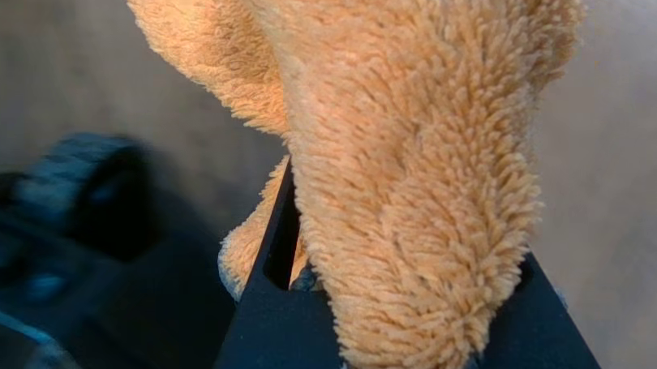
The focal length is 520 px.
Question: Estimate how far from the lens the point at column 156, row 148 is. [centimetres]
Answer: The point at column 156, row 148 sits about 55.0 cm away.

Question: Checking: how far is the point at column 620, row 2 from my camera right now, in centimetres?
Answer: 33.9 cm or so.

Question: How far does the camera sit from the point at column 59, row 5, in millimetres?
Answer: Around 495 mm.

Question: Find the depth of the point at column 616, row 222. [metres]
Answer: It's roughly 0.420 m from the lens.

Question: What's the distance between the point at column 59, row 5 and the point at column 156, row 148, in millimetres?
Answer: Just about 168 mm.

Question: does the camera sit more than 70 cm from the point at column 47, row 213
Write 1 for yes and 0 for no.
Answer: 0

